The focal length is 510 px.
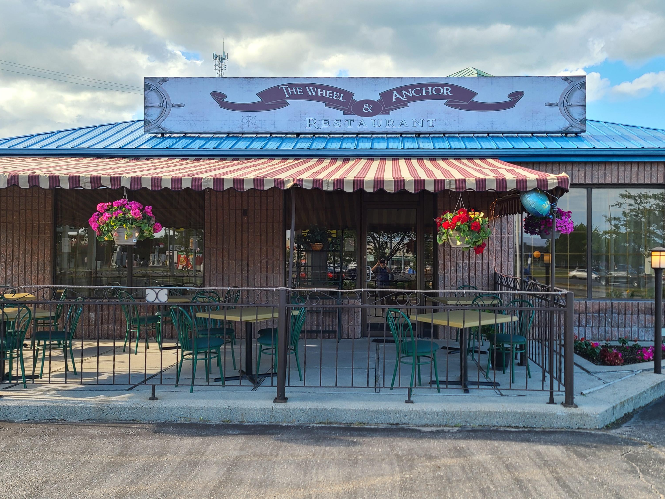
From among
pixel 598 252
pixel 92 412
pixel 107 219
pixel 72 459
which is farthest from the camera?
pixel 598 252

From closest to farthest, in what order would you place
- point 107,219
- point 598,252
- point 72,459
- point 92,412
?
point 72,459 → point 92,412 → point 107,219 → point 598,252

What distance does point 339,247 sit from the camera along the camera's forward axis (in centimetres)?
841

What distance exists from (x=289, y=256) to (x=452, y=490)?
5505 mm

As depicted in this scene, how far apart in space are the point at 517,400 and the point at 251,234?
5033mm

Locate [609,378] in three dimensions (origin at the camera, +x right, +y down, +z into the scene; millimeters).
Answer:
(3107, 1443, 5526)

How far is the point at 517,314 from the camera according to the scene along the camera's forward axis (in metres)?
5.91

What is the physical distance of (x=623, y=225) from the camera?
7.90 meters

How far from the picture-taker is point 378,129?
29.0 feet

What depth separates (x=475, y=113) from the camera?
8.71m

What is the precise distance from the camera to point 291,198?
6.79 metres

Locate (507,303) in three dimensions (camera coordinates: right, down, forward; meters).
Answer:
(2.27, 0.70, 6.49)

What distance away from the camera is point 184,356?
6.28 metres

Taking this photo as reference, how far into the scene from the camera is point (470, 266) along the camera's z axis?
810 centimetres

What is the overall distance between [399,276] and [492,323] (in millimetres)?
3307

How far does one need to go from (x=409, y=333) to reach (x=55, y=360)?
469cm

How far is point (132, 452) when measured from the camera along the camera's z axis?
4134 millimetres

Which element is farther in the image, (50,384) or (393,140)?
(393,140)

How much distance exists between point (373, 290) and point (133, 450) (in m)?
2.50

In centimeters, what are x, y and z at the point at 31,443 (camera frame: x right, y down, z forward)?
(-244, 157, 437)

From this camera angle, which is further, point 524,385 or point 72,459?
point 524,385

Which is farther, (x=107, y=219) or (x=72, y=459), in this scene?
(x=107, y=219)

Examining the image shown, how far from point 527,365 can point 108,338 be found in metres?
6.62
